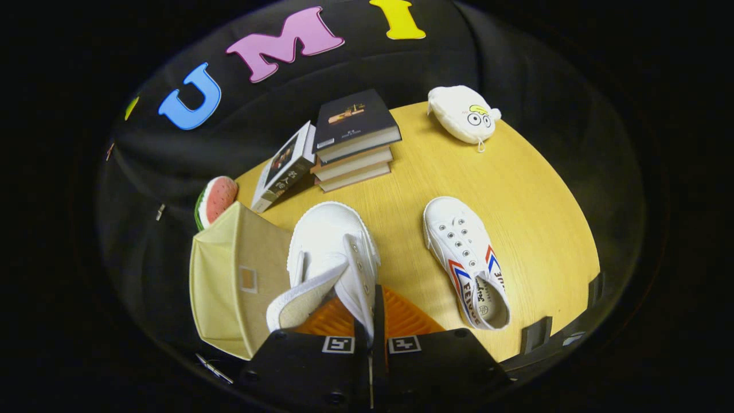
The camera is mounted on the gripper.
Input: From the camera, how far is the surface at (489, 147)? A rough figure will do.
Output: The surface at (489, 147) sits about 0.35 m away.
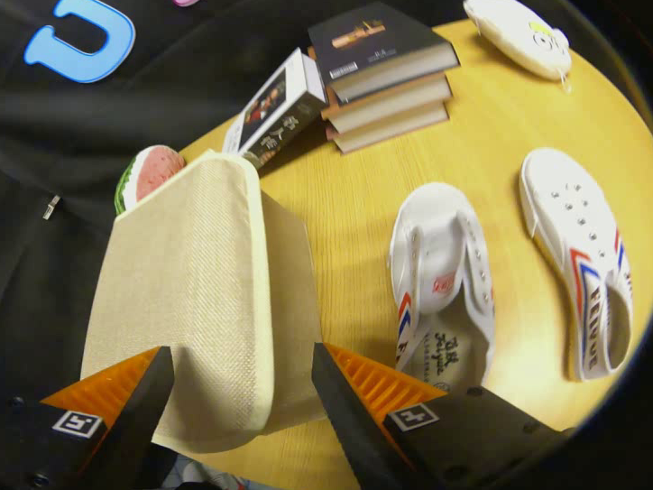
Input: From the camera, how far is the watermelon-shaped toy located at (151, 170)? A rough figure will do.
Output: The watermelon-shaped toy located at (151, 170) sits about 0.55 m away.
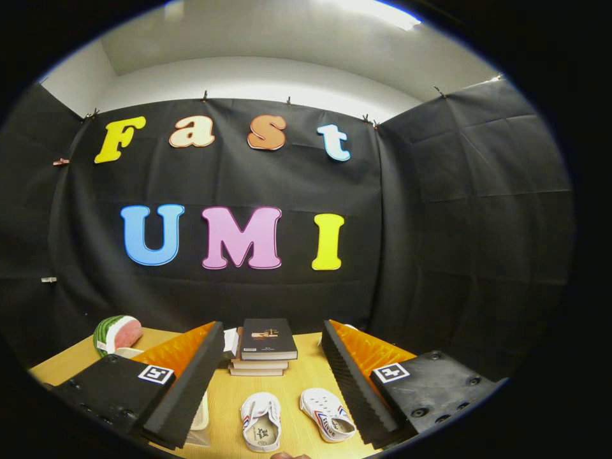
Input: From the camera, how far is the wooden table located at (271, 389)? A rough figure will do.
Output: The wooden table located at (271, 389) sits about 0.40 m away.
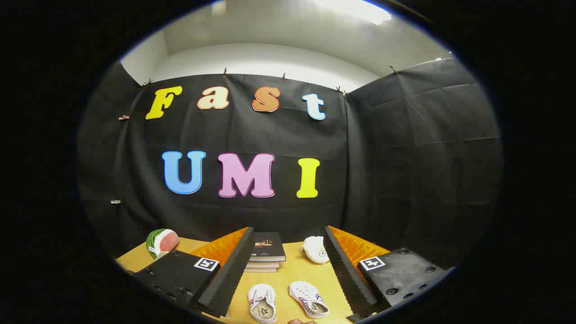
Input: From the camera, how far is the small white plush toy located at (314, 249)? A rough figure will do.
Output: The small white plush toy located at (314, 249) sits about 0.55 m away.
